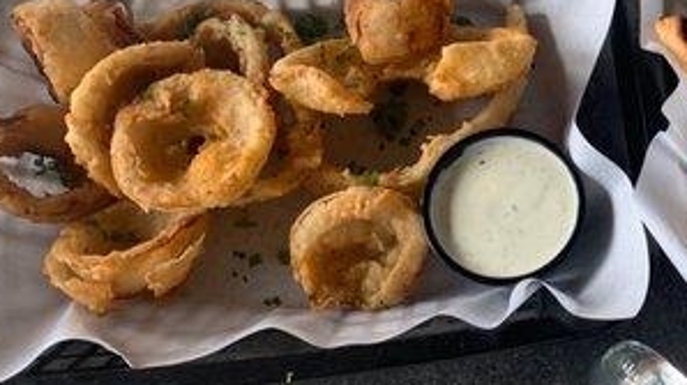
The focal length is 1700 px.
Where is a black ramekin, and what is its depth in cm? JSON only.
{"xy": [455, 157], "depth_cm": 75.4}
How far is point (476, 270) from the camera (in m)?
0.728
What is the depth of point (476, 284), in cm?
74.0
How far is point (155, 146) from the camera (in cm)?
75.9
